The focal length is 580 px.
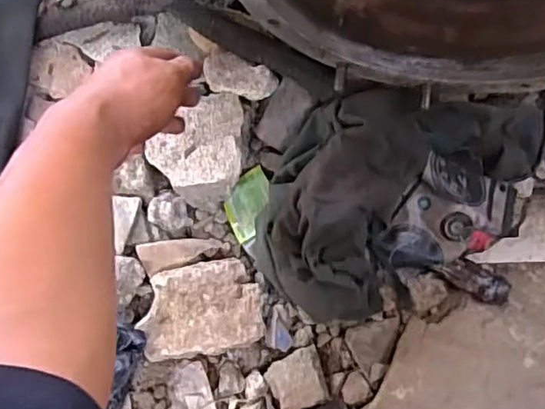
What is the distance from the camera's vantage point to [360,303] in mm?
508

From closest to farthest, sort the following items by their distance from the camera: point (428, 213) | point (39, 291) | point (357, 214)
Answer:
point (39, 291) → point (357, 214) → point (428, 213)

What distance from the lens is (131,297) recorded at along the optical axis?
565 millimetres

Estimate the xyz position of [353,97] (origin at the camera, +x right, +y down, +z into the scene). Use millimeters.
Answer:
(74, -98, 531)

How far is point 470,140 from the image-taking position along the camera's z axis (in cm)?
58.8

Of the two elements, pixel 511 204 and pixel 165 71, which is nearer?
pixel 165 71

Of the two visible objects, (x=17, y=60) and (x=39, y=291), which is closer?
(x=39, y=291)

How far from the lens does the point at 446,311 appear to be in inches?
22.19

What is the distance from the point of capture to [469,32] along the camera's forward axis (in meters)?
0.462

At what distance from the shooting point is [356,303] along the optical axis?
50.7 cm

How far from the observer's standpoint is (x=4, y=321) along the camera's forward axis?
19.1 centimetres

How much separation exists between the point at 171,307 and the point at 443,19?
0.354 meters

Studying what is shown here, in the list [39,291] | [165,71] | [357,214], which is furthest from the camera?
[357,214]

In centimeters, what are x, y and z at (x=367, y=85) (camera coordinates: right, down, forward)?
(8.9, -11.2, 54.7)

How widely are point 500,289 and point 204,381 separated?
29.1 centimetres

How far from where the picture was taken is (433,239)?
546mm

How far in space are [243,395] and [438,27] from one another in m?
0.377

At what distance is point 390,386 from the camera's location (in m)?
0.543

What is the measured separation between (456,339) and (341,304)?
12.7 cm

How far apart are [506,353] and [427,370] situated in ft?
0.250

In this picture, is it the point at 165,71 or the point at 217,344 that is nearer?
the point at 165,71

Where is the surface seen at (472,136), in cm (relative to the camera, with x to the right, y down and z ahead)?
(20.1, -6.9, 58.8)

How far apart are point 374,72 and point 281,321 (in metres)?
0.252
